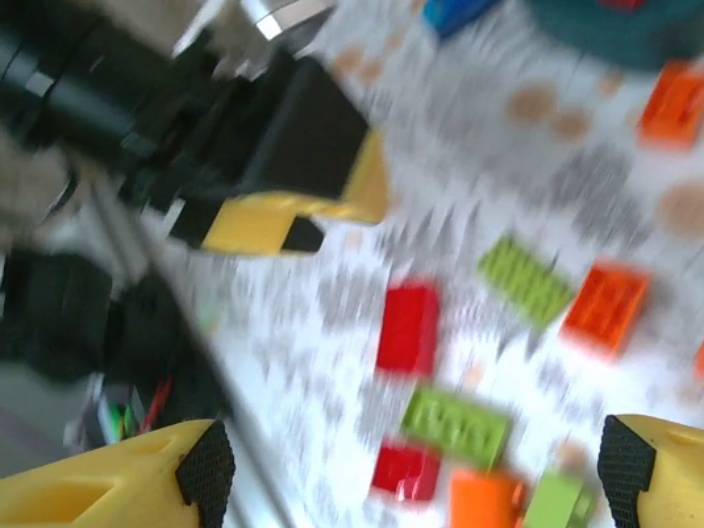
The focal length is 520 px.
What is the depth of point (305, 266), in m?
0.43
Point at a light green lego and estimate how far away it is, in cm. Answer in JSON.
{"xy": [559, 510], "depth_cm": 24.5}
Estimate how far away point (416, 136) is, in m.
0.43
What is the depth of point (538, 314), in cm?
31.1
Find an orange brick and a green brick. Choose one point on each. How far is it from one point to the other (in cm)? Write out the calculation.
Orange brick: at (679, 102), depth ≈ 31.8 cm
Green brick: at (469, 432), depth ≈ 30.1 cm
Gap across the image ≈ 24.0 cm
Depth gap = 31.8 - 30.1 = 1.7 cm
Total distance = √(gap across the image² + depth gap²) = √(24.0² + 1.7²) = 24.1 cm
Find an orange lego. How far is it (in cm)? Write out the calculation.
Pixel: (607, 307)
Edge pixels: (587, 348), (627, 268)
Apparent size = √((627 - 587)² + (348 - 268)²) = 89 px
Physical size ≈ 5.1 cm
Distance from the camera = focal length × physical size / apparent size = 520 × 5.1 / 89 = 29.8 cm
